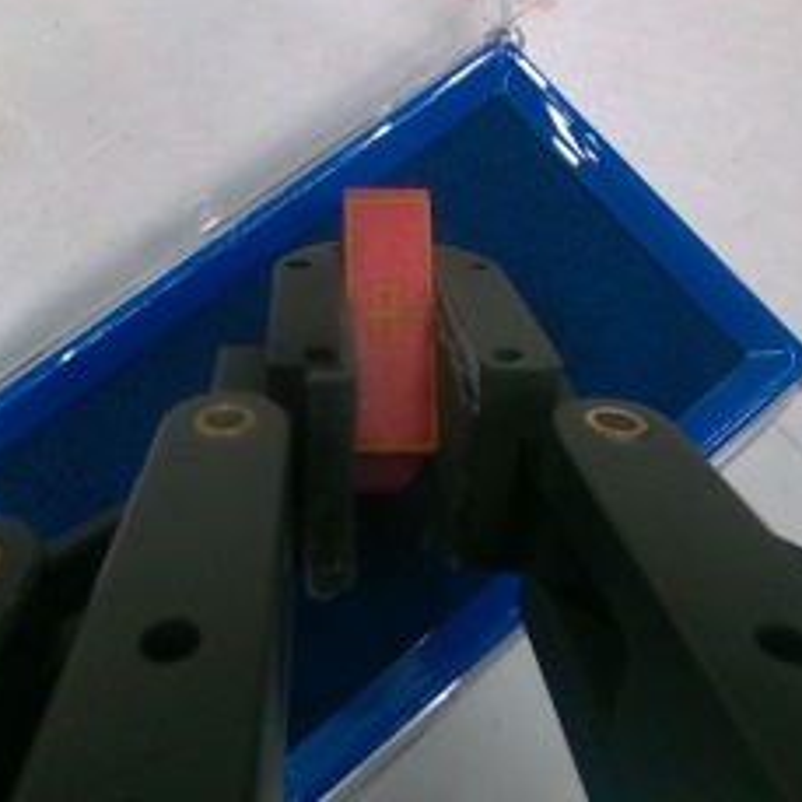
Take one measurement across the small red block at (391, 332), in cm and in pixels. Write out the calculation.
True span ≈ 4.2 cm
Edge pixels: (383, 192), (401, 485)
Span in the image = √((401 - 383)² + (485 - 192)²) = 294 px
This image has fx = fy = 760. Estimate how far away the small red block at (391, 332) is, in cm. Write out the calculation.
Distance from the camera = focal length × true span / span in the image = 760 × 4.2 / 294 = 10.9 cm
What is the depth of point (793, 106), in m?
0.159
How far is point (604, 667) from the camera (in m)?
0.073
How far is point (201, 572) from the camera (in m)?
0.060
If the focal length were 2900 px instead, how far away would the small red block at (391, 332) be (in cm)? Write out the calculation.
Distance from the camera = focal length × true span / span in the image = 2900 × 4.2 / 294 = 41.4 cm
